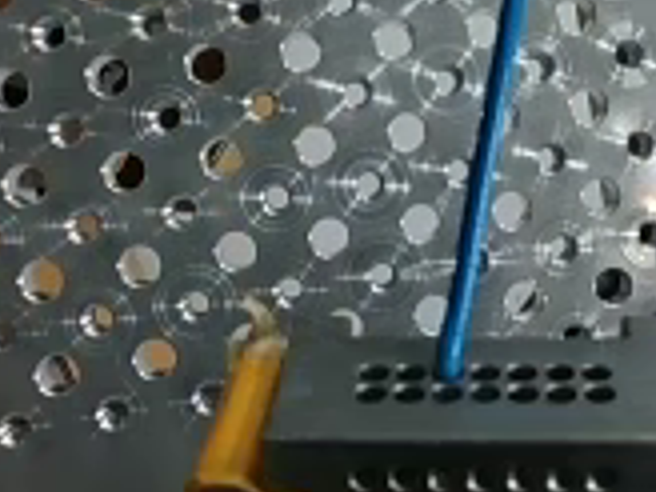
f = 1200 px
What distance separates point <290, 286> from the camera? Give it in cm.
The camera is 26.0 centimetres from point <290, 286>.
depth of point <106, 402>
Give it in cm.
Approximately 26.1 centimetres.
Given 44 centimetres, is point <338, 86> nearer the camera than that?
Yep
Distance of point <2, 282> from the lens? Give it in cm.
That's 25.9 centimetres.
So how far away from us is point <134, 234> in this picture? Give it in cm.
25.8 centimetres or so.
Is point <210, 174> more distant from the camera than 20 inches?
Nope
